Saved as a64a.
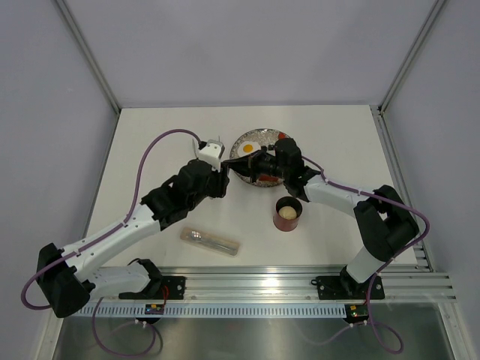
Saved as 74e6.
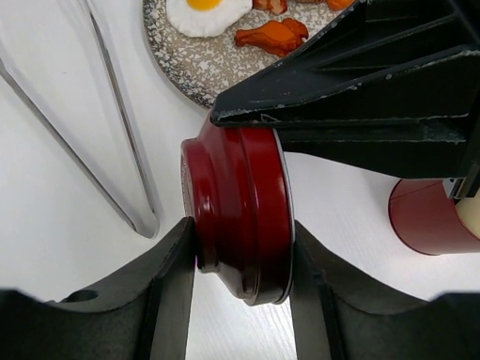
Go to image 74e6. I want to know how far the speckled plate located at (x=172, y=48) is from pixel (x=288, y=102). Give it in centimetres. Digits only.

29.1

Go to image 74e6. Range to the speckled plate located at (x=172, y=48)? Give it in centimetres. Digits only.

36.9

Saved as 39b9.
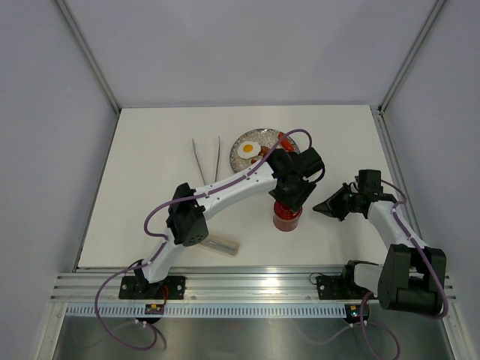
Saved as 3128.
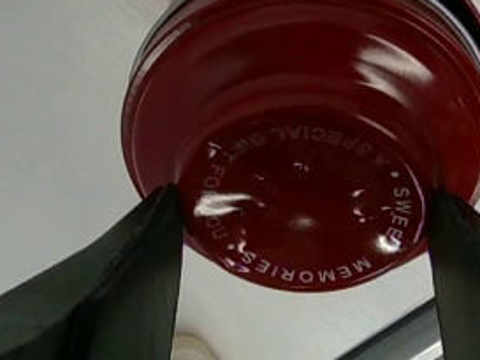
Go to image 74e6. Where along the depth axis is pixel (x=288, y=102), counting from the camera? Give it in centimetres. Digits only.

11.1

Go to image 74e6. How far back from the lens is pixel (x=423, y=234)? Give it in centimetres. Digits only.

31.9

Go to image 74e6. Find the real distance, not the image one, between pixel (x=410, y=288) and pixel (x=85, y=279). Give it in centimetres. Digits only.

30.3

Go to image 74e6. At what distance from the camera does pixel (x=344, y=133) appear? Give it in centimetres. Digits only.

11.7

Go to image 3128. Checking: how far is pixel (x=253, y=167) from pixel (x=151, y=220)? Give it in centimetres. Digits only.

2.6

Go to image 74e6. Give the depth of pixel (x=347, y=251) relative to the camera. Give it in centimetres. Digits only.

34.9

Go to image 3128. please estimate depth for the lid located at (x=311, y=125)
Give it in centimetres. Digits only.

13.0

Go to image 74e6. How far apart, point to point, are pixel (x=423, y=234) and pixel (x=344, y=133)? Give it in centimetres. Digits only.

24.8

